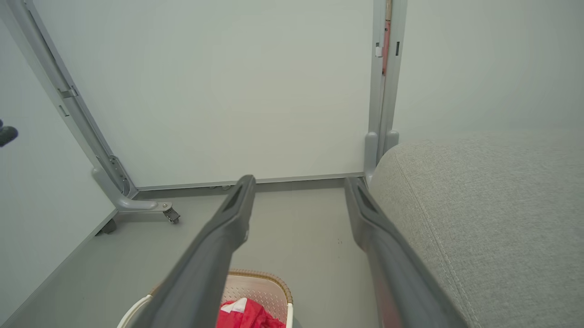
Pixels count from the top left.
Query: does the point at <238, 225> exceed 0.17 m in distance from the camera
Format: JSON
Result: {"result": false}
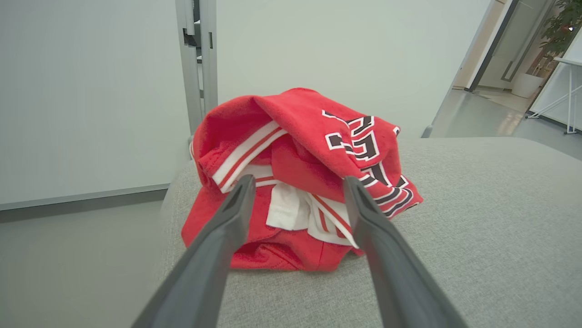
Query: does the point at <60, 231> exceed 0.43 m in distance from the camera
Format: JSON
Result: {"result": true}
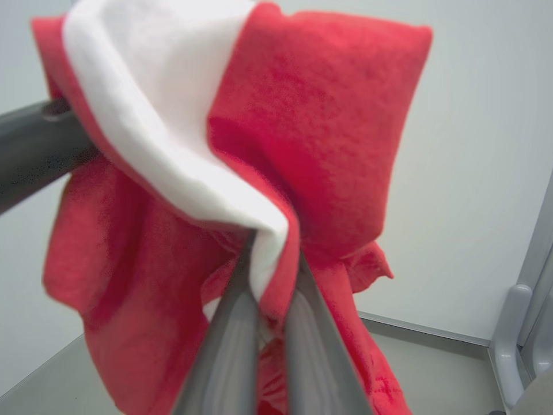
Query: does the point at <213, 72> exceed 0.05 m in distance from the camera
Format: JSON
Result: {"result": true}
